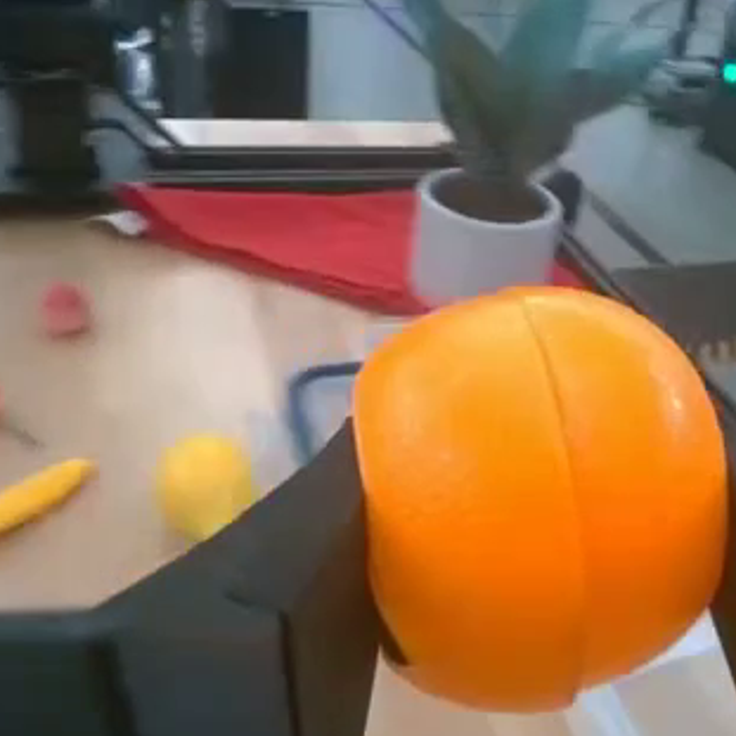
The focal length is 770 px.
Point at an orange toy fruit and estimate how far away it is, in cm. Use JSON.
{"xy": [538, 429], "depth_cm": 8.3}
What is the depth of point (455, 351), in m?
0.091
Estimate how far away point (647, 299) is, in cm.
227.3
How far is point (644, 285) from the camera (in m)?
2.340
